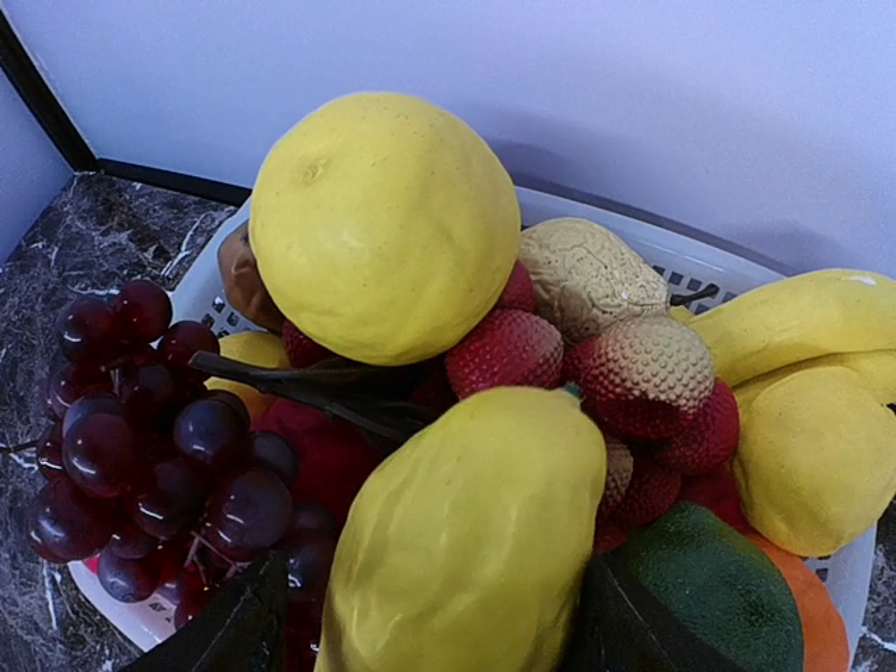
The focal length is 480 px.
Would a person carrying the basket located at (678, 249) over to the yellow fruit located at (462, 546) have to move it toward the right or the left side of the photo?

Left.

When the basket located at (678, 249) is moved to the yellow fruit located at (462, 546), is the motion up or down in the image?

Down.

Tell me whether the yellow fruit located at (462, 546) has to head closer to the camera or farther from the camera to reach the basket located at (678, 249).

Farther.

